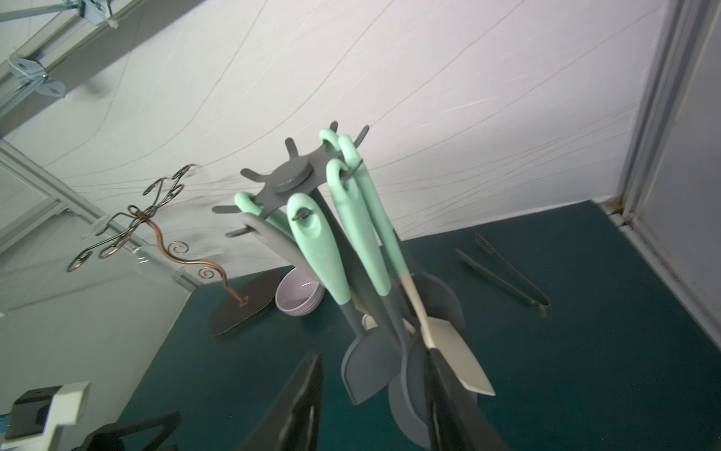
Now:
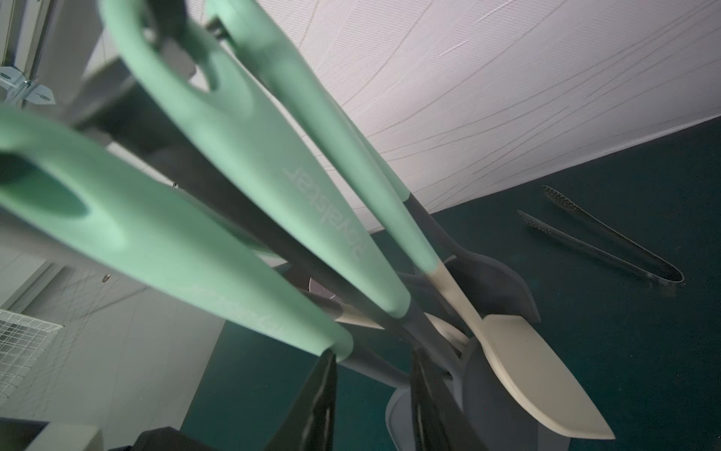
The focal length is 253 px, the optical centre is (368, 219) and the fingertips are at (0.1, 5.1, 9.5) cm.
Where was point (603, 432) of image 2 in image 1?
[489, 390]
